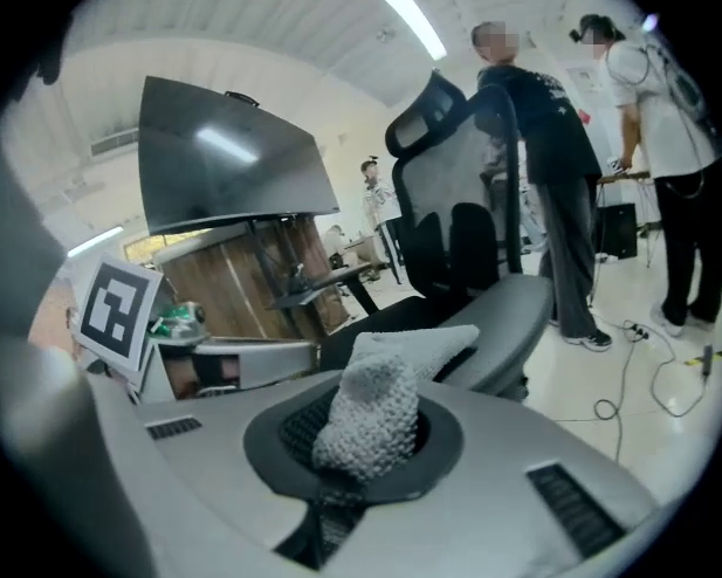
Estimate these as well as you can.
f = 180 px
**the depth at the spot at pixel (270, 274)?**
About 77.5 cm

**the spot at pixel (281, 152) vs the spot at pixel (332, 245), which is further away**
The spot at pixel (332, 245)

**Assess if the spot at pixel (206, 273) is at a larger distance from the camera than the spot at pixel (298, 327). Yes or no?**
No

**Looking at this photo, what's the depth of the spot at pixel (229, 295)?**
About 75.3 cm

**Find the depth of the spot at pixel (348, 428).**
About 6.7 cm

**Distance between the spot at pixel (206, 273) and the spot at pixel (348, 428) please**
About 96.1 cm

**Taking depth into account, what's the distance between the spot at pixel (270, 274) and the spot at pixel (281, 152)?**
About 66.3 cm

